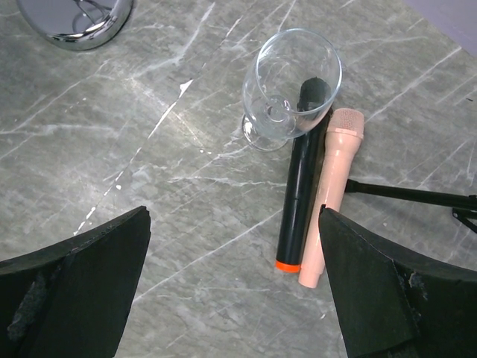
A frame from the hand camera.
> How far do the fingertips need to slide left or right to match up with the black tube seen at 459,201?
From here, 8.1 inches to the right.
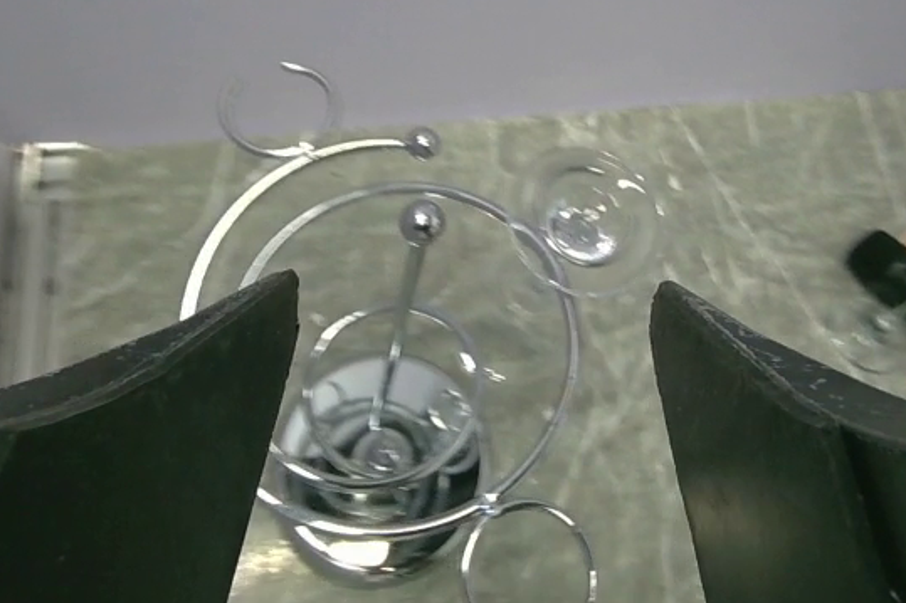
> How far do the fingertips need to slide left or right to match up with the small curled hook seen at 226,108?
From here, 8.6 inches to the left.
